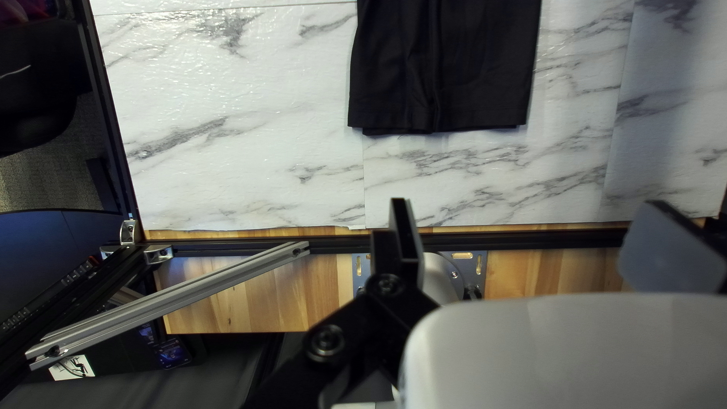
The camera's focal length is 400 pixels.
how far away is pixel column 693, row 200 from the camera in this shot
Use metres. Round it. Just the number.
0.51
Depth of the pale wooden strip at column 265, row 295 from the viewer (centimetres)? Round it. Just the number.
59
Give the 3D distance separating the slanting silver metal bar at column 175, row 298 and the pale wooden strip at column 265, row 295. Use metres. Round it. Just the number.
0.17
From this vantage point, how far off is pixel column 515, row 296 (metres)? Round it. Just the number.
0.58
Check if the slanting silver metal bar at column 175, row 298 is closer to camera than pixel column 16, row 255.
Yep
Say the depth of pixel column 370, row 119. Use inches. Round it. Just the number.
19
